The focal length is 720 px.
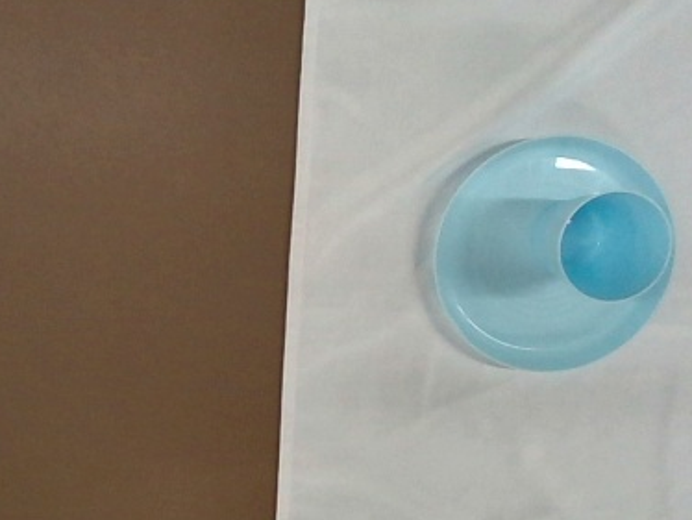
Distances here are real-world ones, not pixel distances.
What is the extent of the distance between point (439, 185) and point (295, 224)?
0.383ft

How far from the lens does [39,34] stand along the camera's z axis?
54.4 cm

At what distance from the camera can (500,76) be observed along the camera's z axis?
0.576 metres

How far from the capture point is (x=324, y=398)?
1.961 feet

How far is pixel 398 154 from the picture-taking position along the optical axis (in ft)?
1.893

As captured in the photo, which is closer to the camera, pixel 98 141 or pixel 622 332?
pixel 98 141

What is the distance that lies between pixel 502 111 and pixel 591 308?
171 millimetres

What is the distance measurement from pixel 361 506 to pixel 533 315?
0.216 metres

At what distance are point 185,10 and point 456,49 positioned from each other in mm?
207

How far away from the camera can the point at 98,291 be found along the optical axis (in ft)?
1.878

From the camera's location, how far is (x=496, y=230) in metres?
0.585

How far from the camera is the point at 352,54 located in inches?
22.25

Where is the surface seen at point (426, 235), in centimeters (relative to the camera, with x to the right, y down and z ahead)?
(6.2, -1.8, 58.6)

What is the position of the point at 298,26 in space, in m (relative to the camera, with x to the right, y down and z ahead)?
(-0.038, -0.176, 0.559)

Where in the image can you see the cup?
(618,243)

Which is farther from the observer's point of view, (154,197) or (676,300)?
(676,300)

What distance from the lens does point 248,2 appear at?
1.818ft
